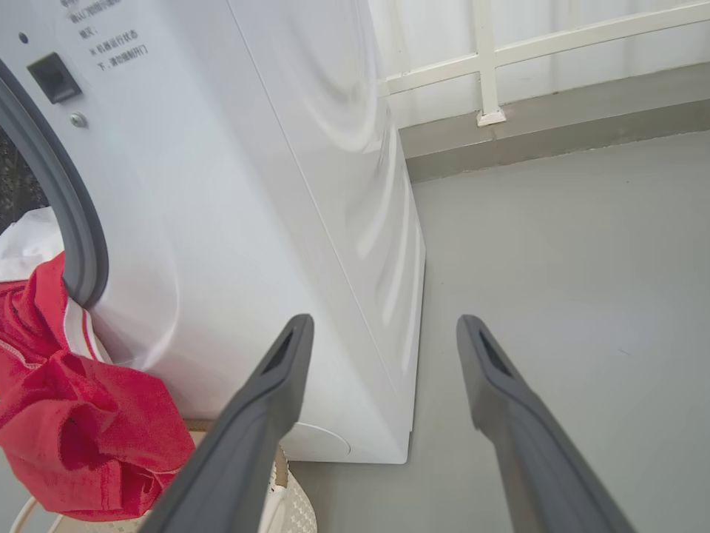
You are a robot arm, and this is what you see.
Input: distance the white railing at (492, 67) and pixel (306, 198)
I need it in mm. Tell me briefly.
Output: I get 892 millimetres.
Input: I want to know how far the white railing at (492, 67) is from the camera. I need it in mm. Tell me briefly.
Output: 932 millimetres, roughly.
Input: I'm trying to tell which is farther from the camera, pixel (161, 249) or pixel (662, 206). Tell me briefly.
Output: Pixel (662, 206) lies farther out.
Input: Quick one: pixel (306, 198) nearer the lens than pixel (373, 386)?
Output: yes
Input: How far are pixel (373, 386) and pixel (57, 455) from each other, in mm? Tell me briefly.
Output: Estimated: 261 millimetres.
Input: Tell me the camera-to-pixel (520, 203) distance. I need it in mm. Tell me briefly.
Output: About 801 millimetres.
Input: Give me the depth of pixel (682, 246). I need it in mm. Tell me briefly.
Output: It's roughly 563 millimetres from the lens.
